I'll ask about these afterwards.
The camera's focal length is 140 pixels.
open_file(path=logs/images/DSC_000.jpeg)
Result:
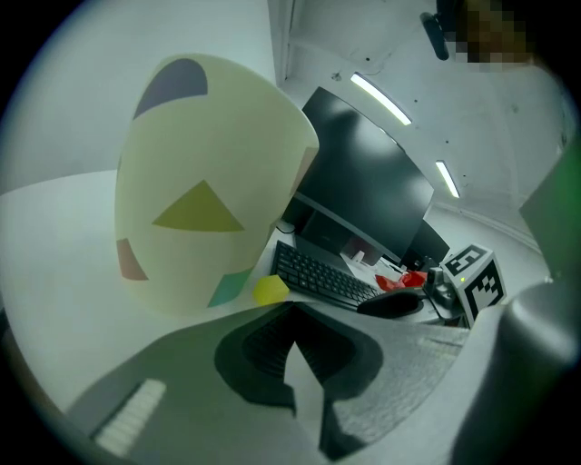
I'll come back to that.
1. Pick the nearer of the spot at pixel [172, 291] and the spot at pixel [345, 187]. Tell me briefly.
the spot at pixel [172, 291]
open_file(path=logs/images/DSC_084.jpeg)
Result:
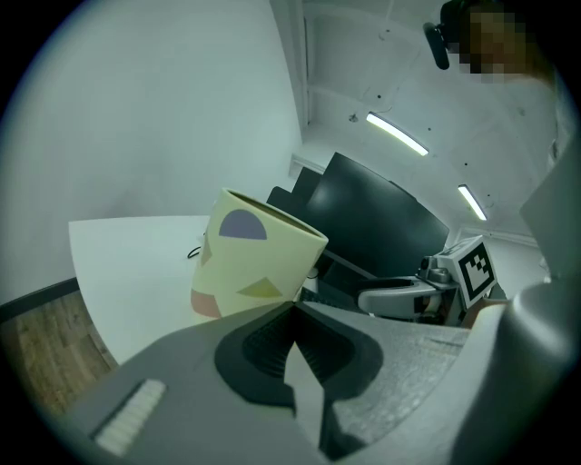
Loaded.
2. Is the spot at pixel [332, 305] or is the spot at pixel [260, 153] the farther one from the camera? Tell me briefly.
The spot at pixel [260, 153] is the more distant one.
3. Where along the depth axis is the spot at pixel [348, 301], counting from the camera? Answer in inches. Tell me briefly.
Its depth is about 16.8 inches.
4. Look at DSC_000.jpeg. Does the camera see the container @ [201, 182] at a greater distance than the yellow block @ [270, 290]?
no
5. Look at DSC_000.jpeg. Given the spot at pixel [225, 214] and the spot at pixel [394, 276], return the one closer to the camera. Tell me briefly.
The spot at pixel [225, 214] is nearer the lens.
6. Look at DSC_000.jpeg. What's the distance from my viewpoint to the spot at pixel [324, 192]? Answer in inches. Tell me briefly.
Its depth is about 13.4 inches.
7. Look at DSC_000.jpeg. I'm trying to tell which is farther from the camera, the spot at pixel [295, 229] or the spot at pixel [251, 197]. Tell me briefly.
The spot at pixel [295, 229] is the more distant one.
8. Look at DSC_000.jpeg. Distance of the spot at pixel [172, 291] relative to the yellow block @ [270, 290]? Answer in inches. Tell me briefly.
Estimated: 3.9 inches.
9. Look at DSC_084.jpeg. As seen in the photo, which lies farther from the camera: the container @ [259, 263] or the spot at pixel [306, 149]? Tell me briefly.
The spot at pixel [306, 149].
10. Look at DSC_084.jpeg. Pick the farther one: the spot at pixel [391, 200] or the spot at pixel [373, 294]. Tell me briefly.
The spot at pixel [391, 200] sits farther back.
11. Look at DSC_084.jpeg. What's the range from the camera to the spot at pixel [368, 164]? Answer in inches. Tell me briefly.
About 110.1 inches.
